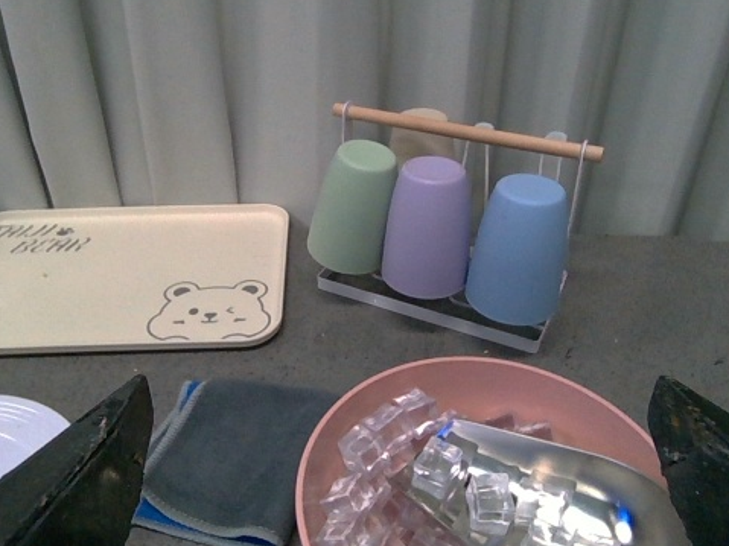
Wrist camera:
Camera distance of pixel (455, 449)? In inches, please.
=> 13.3 in
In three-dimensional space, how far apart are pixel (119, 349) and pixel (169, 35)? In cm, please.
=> 32.5 cm
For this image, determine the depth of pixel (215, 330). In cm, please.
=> 56.4 cm
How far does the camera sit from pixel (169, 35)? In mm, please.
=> 613 mm
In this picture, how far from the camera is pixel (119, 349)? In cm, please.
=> 54.3 cm
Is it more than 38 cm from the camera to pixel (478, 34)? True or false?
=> true
